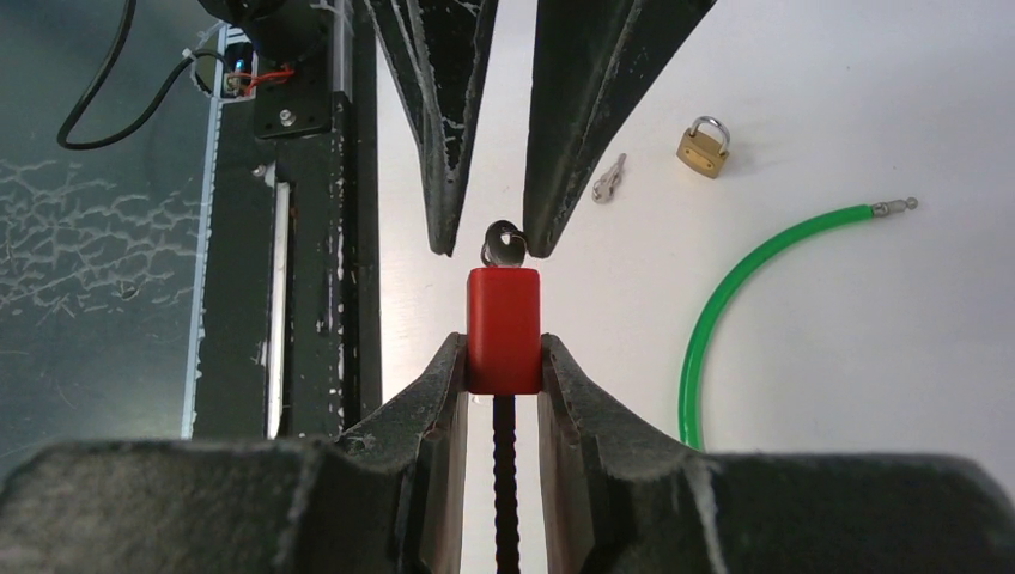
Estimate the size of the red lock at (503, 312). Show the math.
Real size ≈ 3.0 cm
Edge pixels: (503, 267), (503, 395)
Apparent size = 395 − 267 = 128 px
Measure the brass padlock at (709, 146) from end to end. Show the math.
Real size ≈ 3.6 cm
Edge pixels: (683, 133), (727, 155)
Apparent size = √((727 − 683)² + (155 − 133)²) = 49 px
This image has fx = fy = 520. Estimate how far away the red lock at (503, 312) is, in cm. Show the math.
Depth = focal length × real size ÷ apparent size = 520 × 3.0 ÷ 128 = 12.2 cm
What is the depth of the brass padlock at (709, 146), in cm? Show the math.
Depth = focal length × real size ÷ apparent size = 520 × 3.6 ÷ 49 = 38.2 cm
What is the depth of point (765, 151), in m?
0.409
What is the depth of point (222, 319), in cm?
41.4
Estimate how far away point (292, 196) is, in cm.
44.3
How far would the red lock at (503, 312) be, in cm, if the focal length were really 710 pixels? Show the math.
Depth = focal length × real size ÷ apparent size = 710 × 3.0 ÷ 128 = 16.6 cm
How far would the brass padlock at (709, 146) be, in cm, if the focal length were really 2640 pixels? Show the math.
Depth = focal length × real size ÷ apparent size = 2640 × 3.6 ÷ 49 = 194.0 cm
